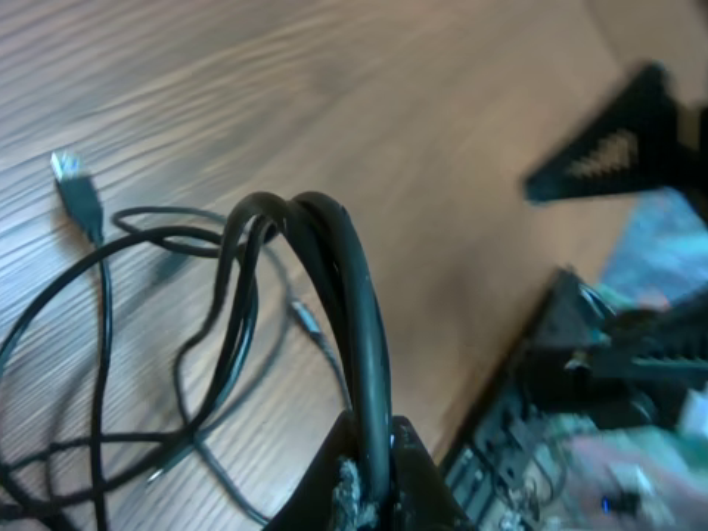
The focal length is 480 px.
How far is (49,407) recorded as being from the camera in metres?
0.274

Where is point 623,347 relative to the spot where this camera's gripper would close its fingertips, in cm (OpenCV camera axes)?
(8.6, -0.6, 6.1)

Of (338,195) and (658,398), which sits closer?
(658,398)

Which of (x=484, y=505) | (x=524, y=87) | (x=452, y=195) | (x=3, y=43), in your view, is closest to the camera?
(x=3, y=43)

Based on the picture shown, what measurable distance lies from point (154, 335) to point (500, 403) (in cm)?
28.7

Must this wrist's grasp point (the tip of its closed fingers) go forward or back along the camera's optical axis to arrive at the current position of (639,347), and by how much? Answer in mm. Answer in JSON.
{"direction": "forward", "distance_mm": 59}

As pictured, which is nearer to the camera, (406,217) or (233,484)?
(233,484)

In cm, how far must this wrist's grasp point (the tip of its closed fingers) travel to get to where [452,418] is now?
34.9

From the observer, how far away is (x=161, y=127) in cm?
33.7

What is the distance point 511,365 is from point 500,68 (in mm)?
348

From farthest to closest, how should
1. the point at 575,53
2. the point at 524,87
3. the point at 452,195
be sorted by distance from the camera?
the point at 575,53 > the point at 524,87 > the point at 452,195

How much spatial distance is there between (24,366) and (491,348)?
370 millimetres

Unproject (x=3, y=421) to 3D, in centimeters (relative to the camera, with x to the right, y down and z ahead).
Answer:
(-18.5, 8.3, 26.3)

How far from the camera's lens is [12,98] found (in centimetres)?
29.5

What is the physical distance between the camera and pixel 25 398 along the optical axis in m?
0.270

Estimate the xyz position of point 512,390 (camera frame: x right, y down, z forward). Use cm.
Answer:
(14.3, 11.2, 42.4)

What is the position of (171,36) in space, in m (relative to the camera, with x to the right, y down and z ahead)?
(-0.132, -0.167, 0.354)

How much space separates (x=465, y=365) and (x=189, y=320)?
9.77 inches

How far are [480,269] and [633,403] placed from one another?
0.194 metres

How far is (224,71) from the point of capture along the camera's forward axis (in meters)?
0.370

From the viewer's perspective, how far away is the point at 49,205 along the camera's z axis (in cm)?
29.3

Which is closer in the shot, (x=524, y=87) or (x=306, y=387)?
(x=306, y=387)

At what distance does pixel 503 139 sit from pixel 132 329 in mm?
427

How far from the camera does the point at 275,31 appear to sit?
1.318 feet

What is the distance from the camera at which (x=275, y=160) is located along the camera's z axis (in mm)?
378

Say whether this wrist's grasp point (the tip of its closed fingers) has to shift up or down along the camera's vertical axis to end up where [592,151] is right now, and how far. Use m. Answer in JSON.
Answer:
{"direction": "up", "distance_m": 0.088}

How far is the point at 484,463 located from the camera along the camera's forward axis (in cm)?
39.7
